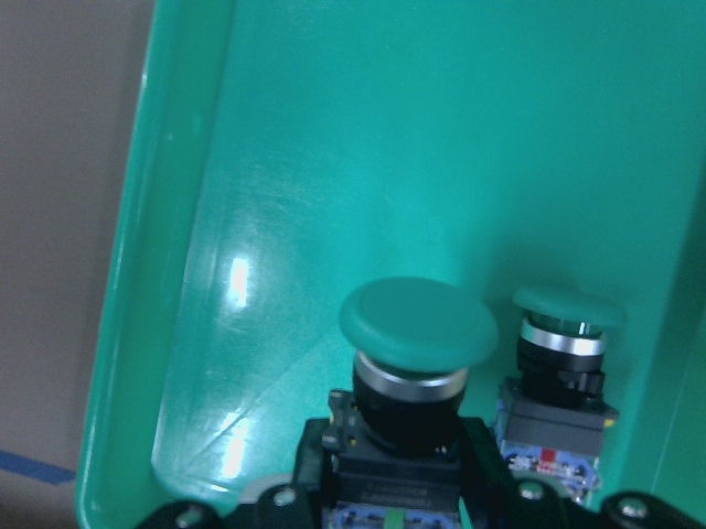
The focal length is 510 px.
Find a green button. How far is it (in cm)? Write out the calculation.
Pixel: (415, 324)
Endpoints: (341, 325), (494, 325)
Span in the image = 494 - 341 = 153 px
True span ≈ 4.0 cm
Distance = focal length × true span / span in the image = 510 × 4.0 / 153 = 13.3 cm
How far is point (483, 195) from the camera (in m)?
0.206
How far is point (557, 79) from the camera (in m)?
0.198
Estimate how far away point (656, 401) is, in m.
0.199
